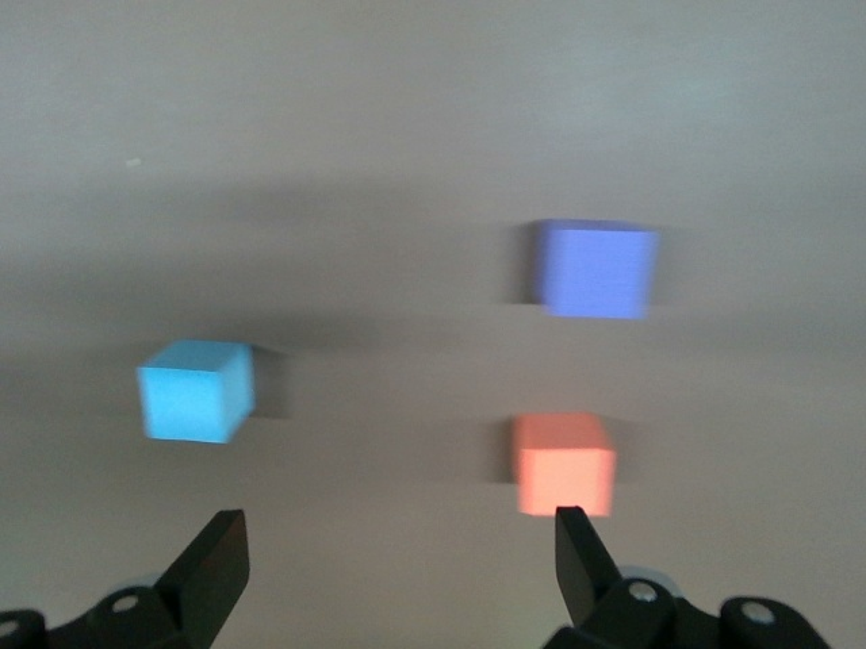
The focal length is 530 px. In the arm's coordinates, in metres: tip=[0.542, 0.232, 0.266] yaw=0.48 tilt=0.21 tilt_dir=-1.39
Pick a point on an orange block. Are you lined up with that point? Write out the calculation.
Orange block: at (563, 463)
Where the gripper would land: (441, 295)
Error right in the image ≈ 0.095 m
Error up in the image ≈ -0.116 m
Image right, in the arm's axes = (cos(yaw), sin(yaw)) = (cos(0.48), sin(0.48)) = (0.887, 0.462)
Image up, in the arm's axes = (-sin(yaw), cos(yaw)) = (-0.462, 0.887)
Move = error right × image right + error up × image up = 0.095 × (0.887, 0.462) + (-0.116) × (-0.462, 0.887) = (0.138, -0.059) m
New position = tip + move = (0.542, 0.232) + (0.138, -0.059) = (0.680, 0.173) m
Distance to move = √(0.138² + (-0.059)²) = 0.150 m
Lined up (within 0.02 m)? 0.150 ≥ 0.02, so no
